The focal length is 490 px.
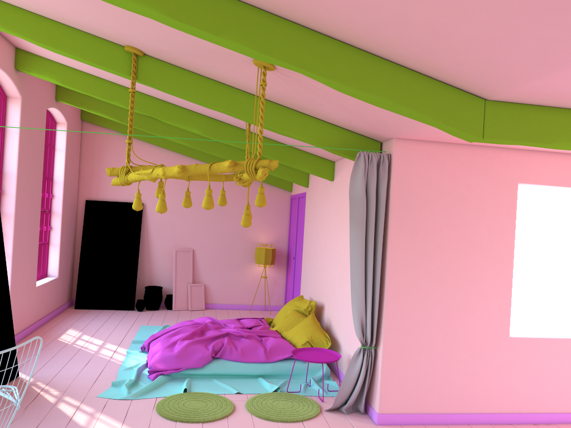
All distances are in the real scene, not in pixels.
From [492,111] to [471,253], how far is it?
2.19 m

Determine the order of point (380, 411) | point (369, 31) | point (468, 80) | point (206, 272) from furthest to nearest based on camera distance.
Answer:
point (206, 272)
point (380, 411)
point (468, 80)
point (369, 31)

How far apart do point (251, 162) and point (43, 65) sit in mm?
4309

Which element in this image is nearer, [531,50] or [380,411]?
[531,50]

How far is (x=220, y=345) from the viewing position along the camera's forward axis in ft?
20.8

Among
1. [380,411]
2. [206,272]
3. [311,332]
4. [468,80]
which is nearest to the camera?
[468,80]

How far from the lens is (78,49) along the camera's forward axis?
486 cm

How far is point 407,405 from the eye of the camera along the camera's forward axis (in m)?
5.09

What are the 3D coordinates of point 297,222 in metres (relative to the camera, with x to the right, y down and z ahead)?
(0.24, 0.05, 10.08)

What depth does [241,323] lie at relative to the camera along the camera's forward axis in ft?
25.4

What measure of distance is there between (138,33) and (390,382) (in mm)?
4134

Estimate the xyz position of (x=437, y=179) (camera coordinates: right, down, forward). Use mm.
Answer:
(1573, -414, 5119)

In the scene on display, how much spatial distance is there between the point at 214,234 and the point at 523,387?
6.95 m

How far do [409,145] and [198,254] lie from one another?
661cm

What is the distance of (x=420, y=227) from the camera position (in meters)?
5.09

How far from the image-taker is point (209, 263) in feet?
35.2

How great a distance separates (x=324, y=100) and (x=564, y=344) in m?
3.72

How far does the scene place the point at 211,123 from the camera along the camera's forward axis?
705 cm

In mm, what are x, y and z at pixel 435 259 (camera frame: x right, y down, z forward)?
(1552, 412, 5125)

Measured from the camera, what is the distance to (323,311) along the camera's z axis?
7529 millimetres

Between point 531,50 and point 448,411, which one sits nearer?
point 531,50

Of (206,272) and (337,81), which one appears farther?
(206,272)

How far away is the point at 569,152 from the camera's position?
5.28 metres
